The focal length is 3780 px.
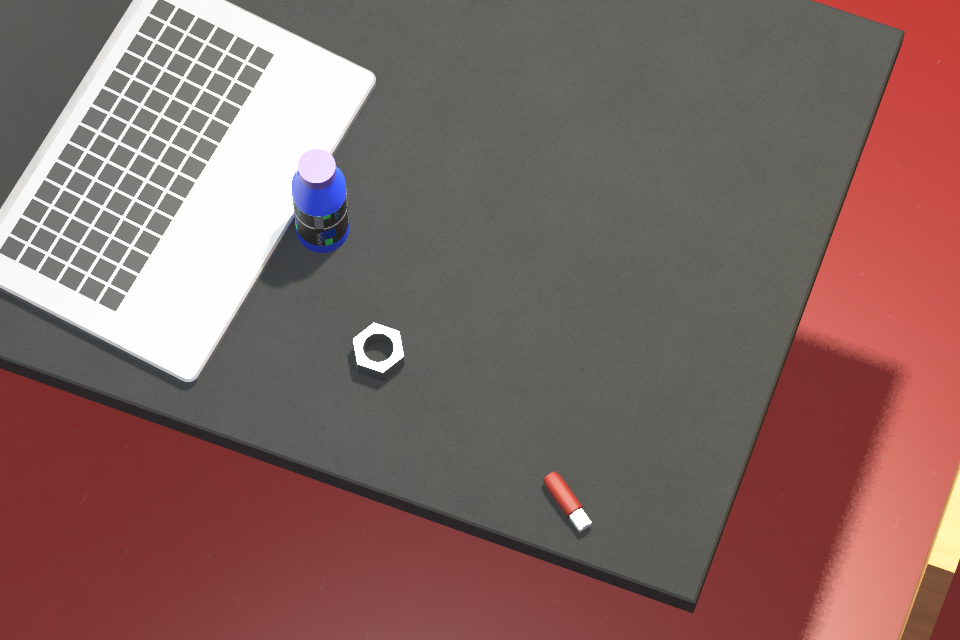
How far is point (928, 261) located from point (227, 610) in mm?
780

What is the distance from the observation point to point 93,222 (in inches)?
122.35

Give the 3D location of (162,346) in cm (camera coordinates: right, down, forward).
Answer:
(-25.8, 2.2, 306.7)

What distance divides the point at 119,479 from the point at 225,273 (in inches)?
25.07

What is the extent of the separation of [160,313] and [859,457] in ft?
2.919

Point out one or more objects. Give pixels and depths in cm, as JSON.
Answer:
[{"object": "nut", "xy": [373, 337], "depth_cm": 306.9}, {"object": "laptop", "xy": [155, 163], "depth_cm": 312.7}]

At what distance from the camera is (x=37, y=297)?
121.38 inches

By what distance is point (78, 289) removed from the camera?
3.086 metres

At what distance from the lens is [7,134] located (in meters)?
3.094

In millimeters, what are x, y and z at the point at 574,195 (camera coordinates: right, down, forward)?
(78, -103, 3130)

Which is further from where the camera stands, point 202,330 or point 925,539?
point 925,539

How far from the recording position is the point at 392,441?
305.0cm

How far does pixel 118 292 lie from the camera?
3084mm

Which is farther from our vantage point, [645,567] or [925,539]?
[925,539]

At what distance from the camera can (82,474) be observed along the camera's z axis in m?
3.682

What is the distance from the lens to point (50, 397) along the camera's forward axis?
371.2cm

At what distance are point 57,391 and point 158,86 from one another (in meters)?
0.639
